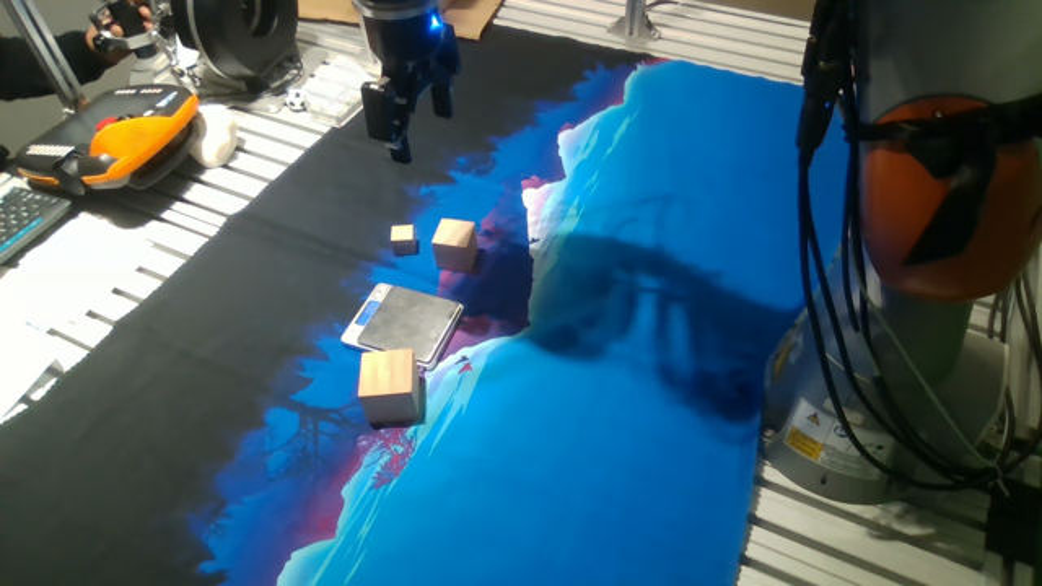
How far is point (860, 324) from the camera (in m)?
0.665
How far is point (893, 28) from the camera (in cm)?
46.5
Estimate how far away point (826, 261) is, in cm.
71.1
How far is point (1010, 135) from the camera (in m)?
0.452
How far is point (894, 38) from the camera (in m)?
0.467
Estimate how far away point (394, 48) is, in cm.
71.4
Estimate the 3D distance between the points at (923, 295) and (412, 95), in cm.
49.9
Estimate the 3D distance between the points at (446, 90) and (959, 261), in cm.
54.4
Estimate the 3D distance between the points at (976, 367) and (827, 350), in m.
0.123
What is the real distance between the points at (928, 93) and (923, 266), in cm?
11.3
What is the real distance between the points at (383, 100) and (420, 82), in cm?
5.5
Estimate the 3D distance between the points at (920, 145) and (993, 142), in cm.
3.9
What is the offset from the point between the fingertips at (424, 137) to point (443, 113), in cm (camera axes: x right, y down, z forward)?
2.0, -3.2, 2.1
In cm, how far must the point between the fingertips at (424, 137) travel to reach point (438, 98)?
4.9
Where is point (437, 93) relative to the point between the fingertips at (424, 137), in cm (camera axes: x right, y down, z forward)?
1.4, -5.0, 0.5
